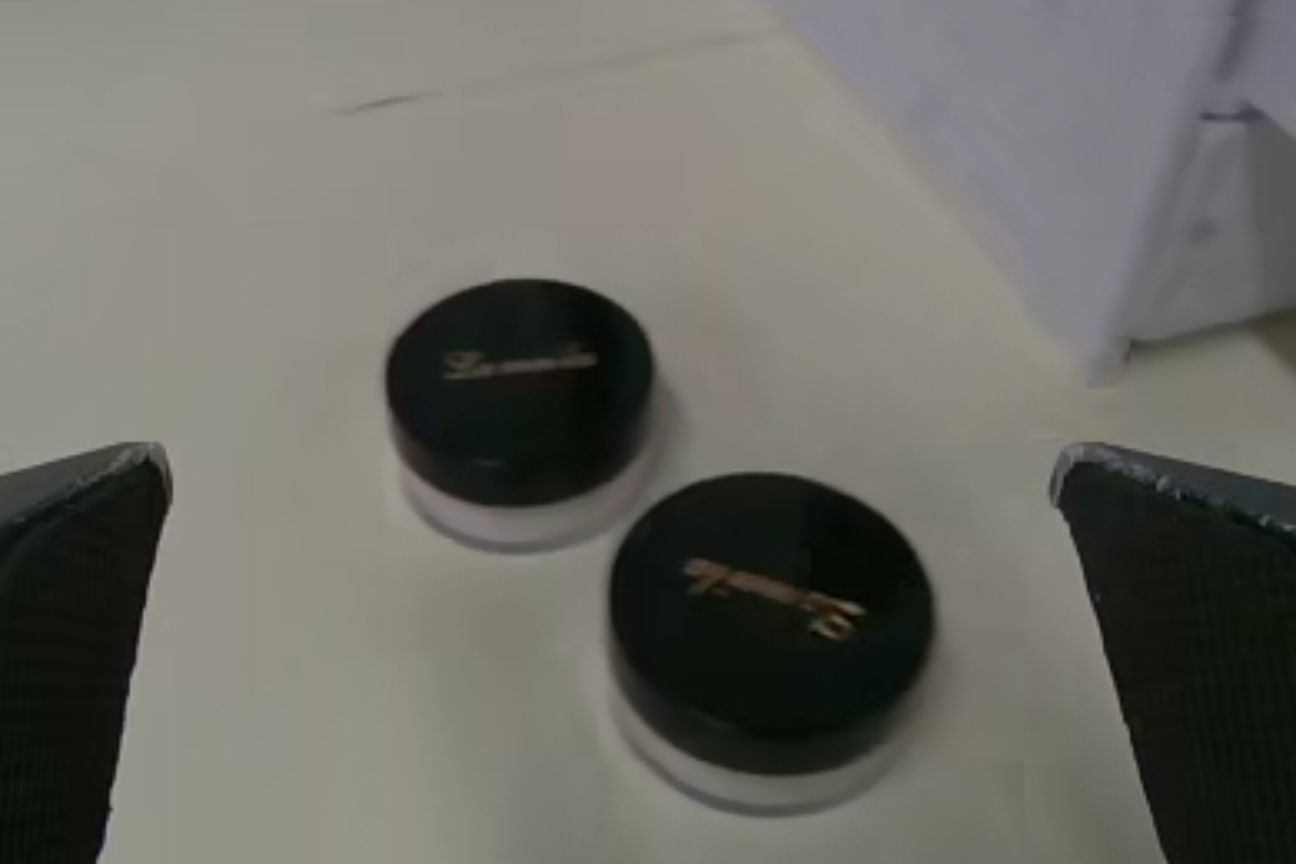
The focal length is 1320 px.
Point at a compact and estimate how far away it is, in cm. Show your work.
Location: (769, 603)
Edge pixels: (772, 476), (772, 812)
Apparent size = 812 − 476 = 336 px
Physical size ≈ 5.6 cm
Depth = focal length × physical size ÷ apparent size = 1320 × 5.6 ÷ 336 = 22.0 cm
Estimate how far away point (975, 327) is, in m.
0.292
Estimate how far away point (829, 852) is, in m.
0.210
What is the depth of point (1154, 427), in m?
0.272
